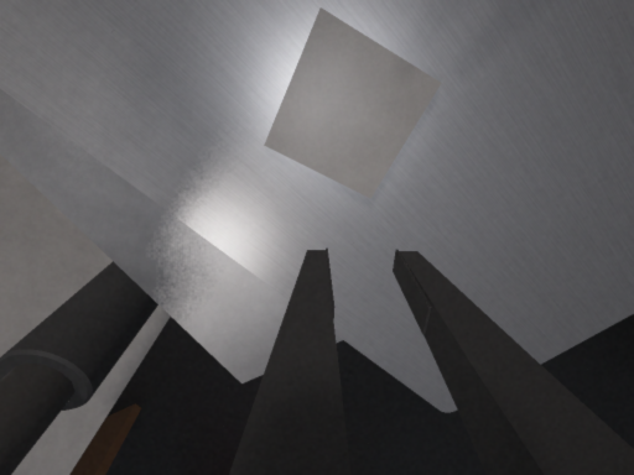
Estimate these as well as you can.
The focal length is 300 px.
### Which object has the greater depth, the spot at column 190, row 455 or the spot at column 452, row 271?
the spot at column 190, row 455

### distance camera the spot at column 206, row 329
around 0.292 m

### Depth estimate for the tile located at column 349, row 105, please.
around 0.196 m

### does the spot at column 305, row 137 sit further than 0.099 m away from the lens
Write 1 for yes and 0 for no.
1

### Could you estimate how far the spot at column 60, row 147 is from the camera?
around 0.214 m

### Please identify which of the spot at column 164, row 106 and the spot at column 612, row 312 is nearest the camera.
the spot at column 164, row 106

